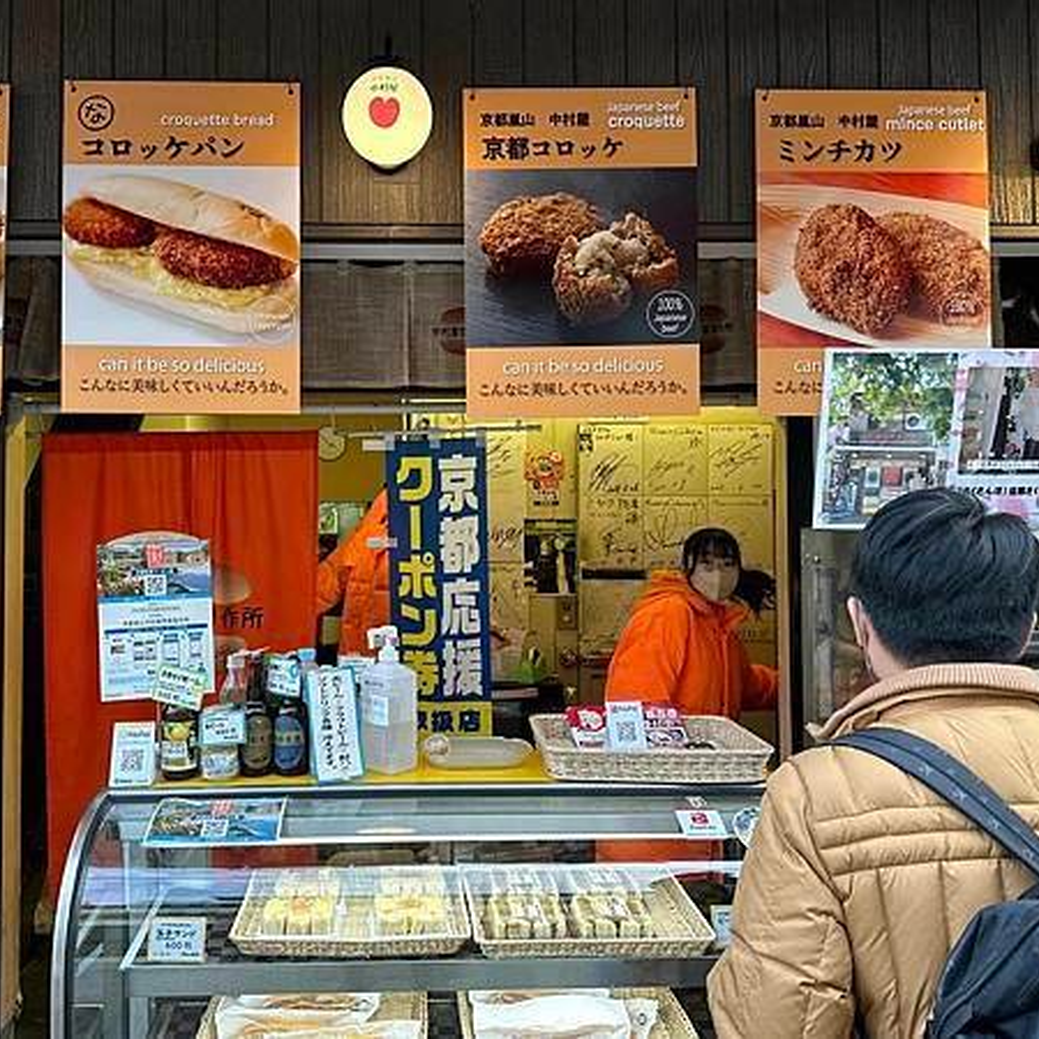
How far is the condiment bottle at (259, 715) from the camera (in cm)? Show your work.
Edges: (261, 653), (255, 777)
Real size ~ 33.7 cm
Size in the image = sqrt((261 - 255)**2 + (777 - 653)**2) = 124 px
Focal length ~ 1170 px
Depth = focal length * real size / size in the image = 1170 * 33.7 / 124 = 318.0 cm
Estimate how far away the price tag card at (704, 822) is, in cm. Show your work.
Edges: (677, 823), (724, 824)
Real size ~ 10.9 cm
Size in the image = sqrt((724 - 677)**2 + (824 - 823)**2) = 47 px
Depth = focal length * real size / size in the image = 1170 * 10.9 / 47 = 271.3 cm
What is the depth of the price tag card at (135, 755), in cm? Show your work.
Edges: (132, 721), (132, 788)
Real size ~ 17.0 cm
Size in the image = 788 - 721 = 67 px
Depth = focal length * real size / size in the image = 1170 * 17.0 / 67 = 296.9 cm
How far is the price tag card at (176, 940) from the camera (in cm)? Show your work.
Edges: (145, 939), (207, 939)
Real size ~ 13.5 cm
Size in the image = 207 - 145 = 62 px
Depth = focal length * real size / size in the image = 1170 * 13.5 / 62 = 254.8 cm
